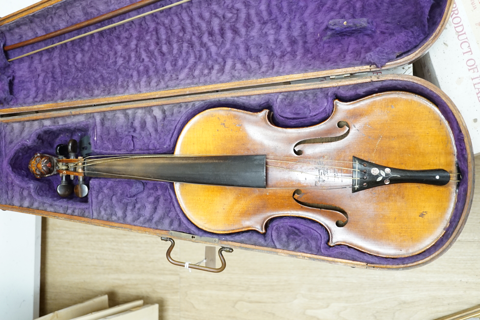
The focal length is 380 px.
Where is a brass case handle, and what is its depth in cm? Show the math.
Pixel: (195, 265)
Opposite edges: (167, 253), (225, 263)
Apparent size = sqrt((225 - 167)^2 + (263 - 253)^2) = 59 px
Physical size ≈ 8.4 cm
Distance from the camera = focal length * physical size / apparent size = 380 * 8.4 / 59 = 54.1 cm
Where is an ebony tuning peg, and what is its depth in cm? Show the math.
Pixel: (81, 184)
Opposite edges: (80, 157), (81, 197)
Apparent size = sqrt((81 - 80)^2 + (197 - 157)^2) = 40 px
Physical size ≈ 6.3 cm
Distance from the camera = focal length * physical size / apparent size = 380 * 6.3 / 40 = 59.9 cm
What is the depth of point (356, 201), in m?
0.475
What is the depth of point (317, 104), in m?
0.500
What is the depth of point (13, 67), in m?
0.649
